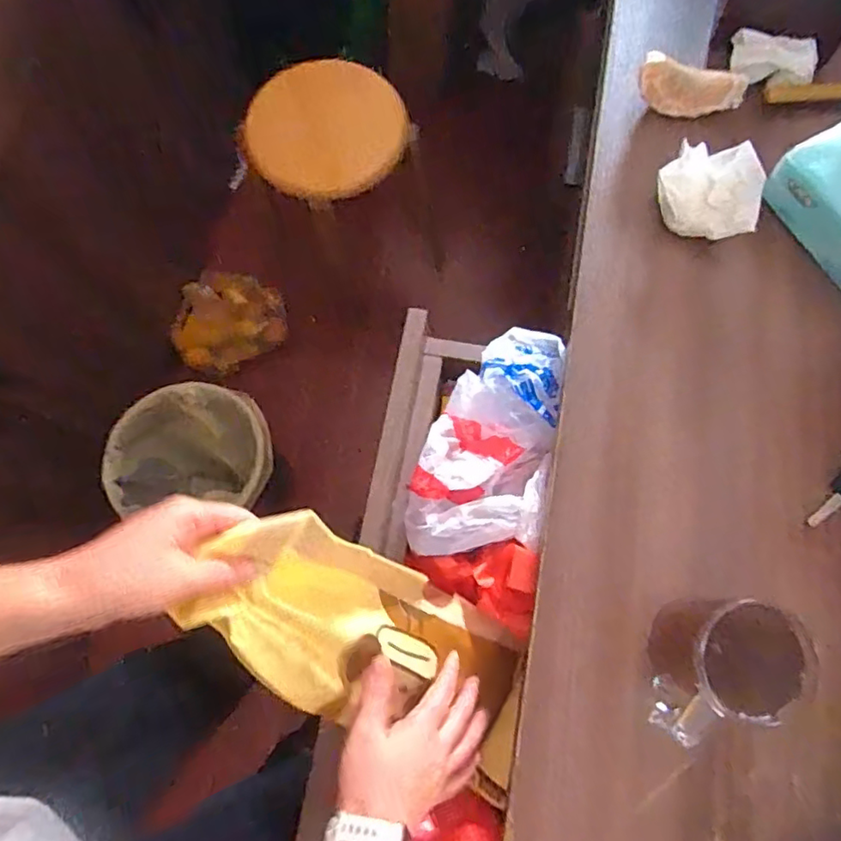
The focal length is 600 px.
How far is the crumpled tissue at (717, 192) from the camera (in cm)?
54.1
